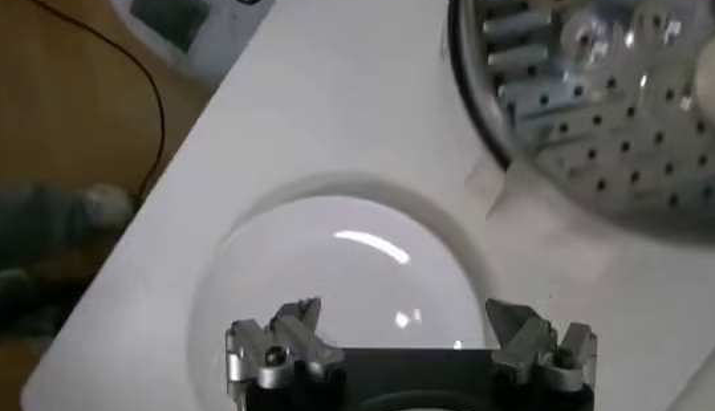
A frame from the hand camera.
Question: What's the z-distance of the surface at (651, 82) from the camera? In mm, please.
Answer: 298 millimetres

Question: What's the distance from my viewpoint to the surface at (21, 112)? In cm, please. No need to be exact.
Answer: 127 centimetres

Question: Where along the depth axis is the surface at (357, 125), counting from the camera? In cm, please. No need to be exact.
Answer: 47 centimetres

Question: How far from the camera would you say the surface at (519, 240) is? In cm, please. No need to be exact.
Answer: 46 centimetres

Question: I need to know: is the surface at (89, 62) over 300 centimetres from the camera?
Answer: no

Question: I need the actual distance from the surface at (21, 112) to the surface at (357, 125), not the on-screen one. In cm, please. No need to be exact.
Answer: 124 centimetres

